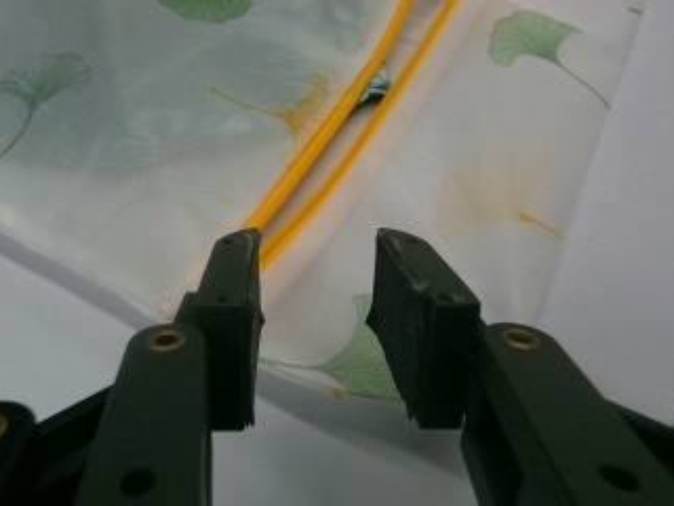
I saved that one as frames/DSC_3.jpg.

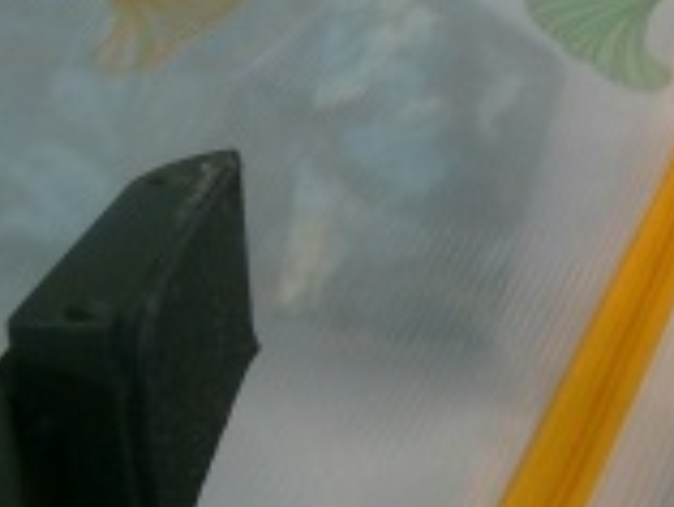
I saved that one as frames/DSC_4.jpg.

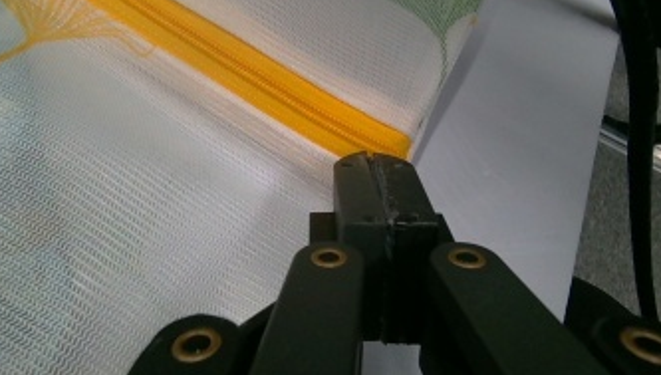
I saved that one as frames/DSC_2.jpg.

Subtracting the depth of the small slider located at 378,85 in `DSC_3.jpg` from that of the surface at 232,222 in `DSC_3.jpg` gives -3.8 centimeters.
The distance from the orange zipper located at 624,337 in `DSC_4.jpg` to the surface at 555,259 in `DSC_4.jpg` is 1.8 centimeters.
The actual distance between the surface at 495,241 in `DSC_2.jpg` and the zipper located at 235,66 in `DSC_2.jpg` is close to 8.8 centimeters.
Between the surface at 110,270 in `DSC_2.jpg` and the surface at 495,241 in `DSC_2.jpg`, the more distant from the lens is the surface at 495,241 in `DSC_2.jpg`.
